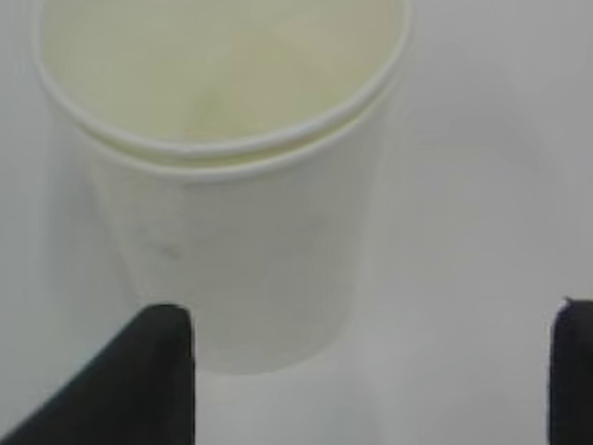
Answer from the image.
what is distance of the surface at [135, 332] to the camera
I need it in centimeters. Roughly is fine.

Approx. 11cm.

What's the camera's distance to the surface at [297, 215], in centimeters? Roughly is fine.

Approx. 17cm.

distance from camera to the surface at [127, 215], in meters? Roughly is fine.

Approx. 0.18m.

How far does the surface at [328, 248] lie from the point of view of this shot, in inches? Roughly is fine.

Approx. 8in.

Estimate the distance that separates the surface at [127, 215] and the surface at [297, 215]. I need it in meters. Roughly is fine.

Approx. 0.03m.

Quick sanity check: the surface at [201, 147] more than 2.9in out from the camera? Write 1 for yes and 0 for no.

1

